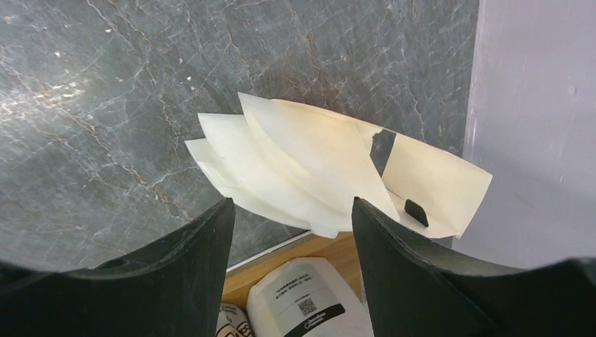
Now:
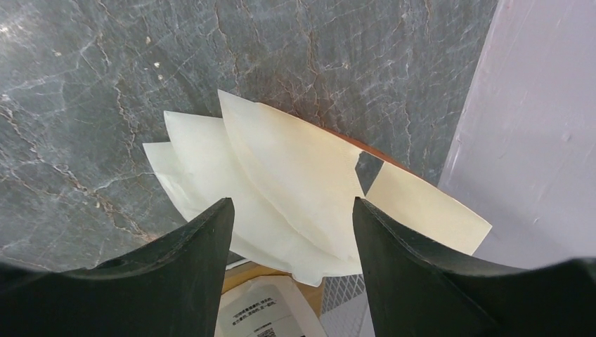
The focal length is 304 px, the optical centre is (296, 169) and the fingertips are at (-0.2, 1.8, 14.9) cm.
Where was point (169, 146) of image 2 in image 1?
[205, 141]
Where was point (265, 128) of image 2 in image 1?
[281, 120]
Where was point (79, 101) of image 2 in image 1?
[136, 114]
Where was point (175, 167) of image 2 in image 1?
[210, 156]
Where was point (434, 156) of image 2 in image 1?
[451, 133]
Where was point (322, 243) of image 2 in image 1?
[336, 205]
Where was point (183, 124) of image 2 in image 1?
[214, 122]
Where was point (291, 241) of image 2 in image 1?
[309, 204]
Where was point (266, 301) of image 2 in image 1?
[303, 277]
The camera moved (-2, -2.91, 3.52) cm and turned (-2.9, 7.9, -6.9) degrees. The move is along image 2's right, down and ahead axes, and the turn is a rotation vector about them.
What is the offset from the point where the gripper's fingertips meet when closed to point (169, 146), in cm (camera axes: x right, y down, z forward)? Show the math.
Same point in image 1: (205, 141)
Lens distortion: small
With the camera's turn undone = (205, 141) rotated by (2.9, -7.9, 6.9) degrees = (162, 109)
Disparity in y = 109 - 146 = -37 px
Pixels from centre = 109 - 169 = -60 px
Depth = (focal length * move down - pixels from centre * move ahead) / disparity = (304 * (-2.91) - (-60) * 3.52) / (-37) = (-884.64 - (-211.2)) / (-37) = -673.44 / (-37) = 18.2 cm
Right of the camera = (x - centre x) * depth / focal length = (169 - 296) * 18.2 / 304 = -7.6 cm
Down from the camera = (y - centre y) * depth / focal length = (146 - 169) * 18.2 / 304 = -1.4 cm
Offset = (right, down, depth) - fingertips = (-7.6, -1.4, 18.2) - (-0.2, 1.8, 14.9) = (-7.4, -3.2, 3.3) cm
If I closed now, would that point be between the fingertips? no
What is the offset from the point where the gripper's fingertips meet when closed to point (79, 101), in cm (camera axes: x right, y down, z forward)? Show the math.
Same point in image 1: (136, 114)
Lens distortion: small
With the camera's turn undone = (136, 114) rotated by (2.9, -7.9, 6.9) degrees = (85, 69)
Disparity in y = 69 - 101 = -32 px
Pixels from centre = 69 - 169 = -100 px
Depth = (focal length * move down - pixels from centre * move ahead) / disparity = (304 * (-2.91) - (-100) * 3.52) / (-32) = (-884.64 - (-352)) / (-32) = -532.64 / (-32) = 16.6 cm
Right of the camera: about -12.0 cm
Down from the camera: about -3.8 cm
Offset = (right, down, depth) - fingertips = (-12.0, -3.8, 16.6) - (-0.2, 1.8, 14.9) = (-11.8, -5.6, 1.7) cm
If I closed now, would that point be between the fingertips? no
